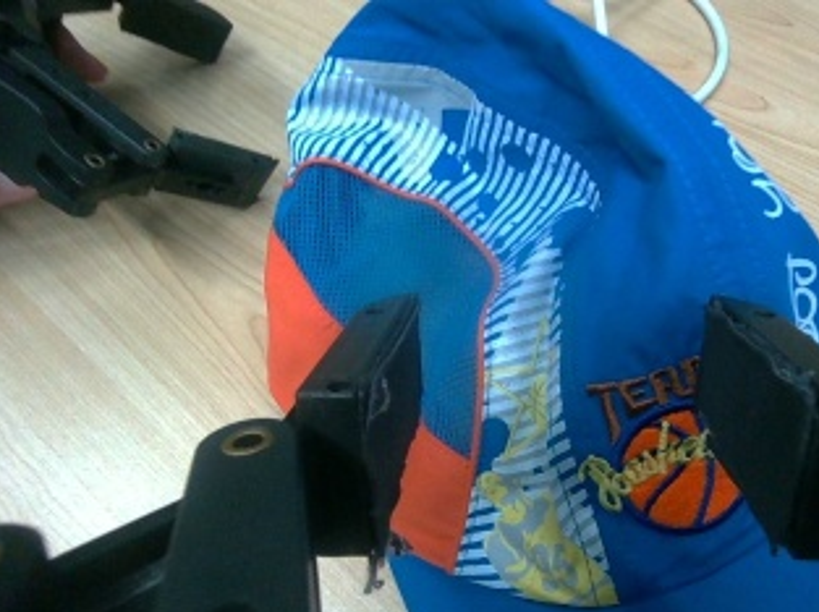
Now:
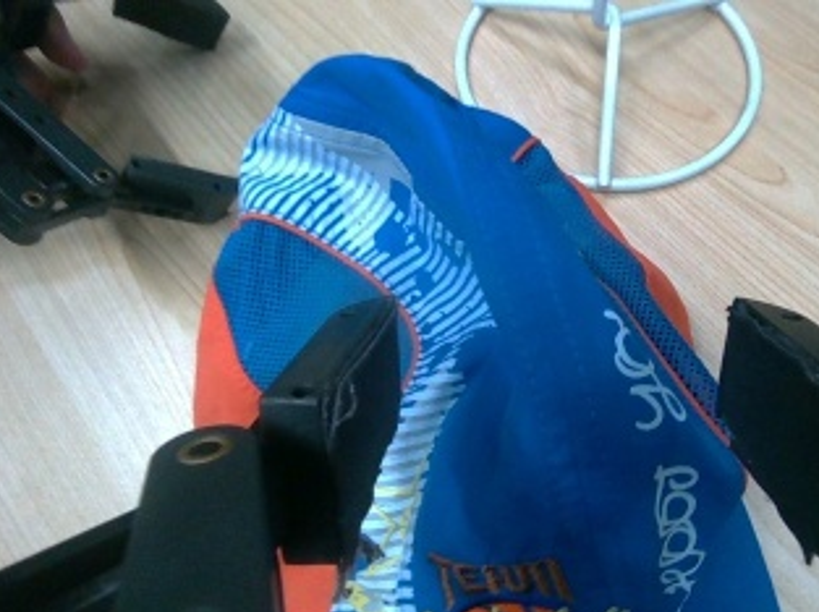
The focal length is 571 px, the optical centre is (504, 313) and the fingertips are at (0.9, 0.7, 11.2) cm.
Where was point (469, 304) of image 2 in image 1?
[542, 204]
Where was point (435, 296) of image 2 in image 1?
[502, 212]
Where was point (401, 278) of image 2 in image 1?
[464, 203]
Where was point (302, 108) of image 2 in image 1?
[353, 50]
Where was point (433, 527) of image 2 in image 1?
[581, 365]
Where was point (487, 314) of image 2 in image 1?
[568, 200]
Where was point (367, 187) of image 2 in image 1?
[416, 125]
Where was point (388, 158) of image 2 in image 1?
[440, 86]
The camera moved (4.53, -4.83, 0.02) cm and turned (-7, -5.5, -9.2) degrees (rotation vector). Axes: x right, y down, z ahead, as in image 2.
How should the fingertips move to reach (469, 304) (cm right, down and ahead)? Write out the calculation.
In image 1: (542, 204)
Lens distortion: small
Without the rotation = (542, 204) rotated by (7, 5.5, 9.2) degrees = (623, 140)
Disparity in y = 140 − 304 = -164 px
Pixels from centre = 140 − 313 = -173 px
Depth = (focal length × move down − pixels from centre × move ahead) ÷ disparity = (571 × (-4.83) − (-173) × 0.02) ÷ (-164) = (-2757.93 − (-3.46)) ÷ (-164) = -2754.47 ÷ (-164) = 16.8 cm
Right of the camera = (x − centre x) × depth ÷ focal length = (469 − 504) × 16.8 ÷ 571 = -1.0 cm
Down from the camera = (y − centre y) × depth ÷ focal length = (304 − 313) × 16.8 ÷ 571 = -0.3 cm
Offset = (right, down, depth) − fingertips = (-1.0, -0.3, 16.8) − (0.9, 0.7, 11.2) = (-1.9, -1.0, 5.6) cm
Between the fingers? no
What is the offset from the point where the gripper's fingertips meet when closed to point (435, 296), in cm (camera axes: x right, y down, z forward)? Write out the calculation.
In image 1: (502, 212)
Lens distortion: small
Without the rotation = (502, 212) rotated by (7, 5.5, 9.2) degrees = (580, 143)
Disparity in y = 143 − 296 = -153 px
Pixels from centre = 143 − 313 = -170 px
Depth = (focal length × move down − pixels from centre × move ahead) ÷ disparity = (571 × (-4.83) − (-170) × 0.02) ÷ (-153) = (-2757.93 − (-3.4)) ÷ (-153) = -2754.53 ÷ (-153) = 18.0 cm
Right of the camera = (x − centre x) × depth ÷ focal length = (435 − 504) × 18.0 ÷ 571 = -2.2 cm
Down from the camera = (y − centre y) × depth ÷ focal length = (296 − 313) × 18.0 ÷ 571 = -0.5 cm
Offset = (right, down, depth) − fingertips = (-2.2, -0.5, 18.0) − (0.9, 0.7, 11.2) = (-3.1, -1.2, 6.8) cm
Between the fingers? no
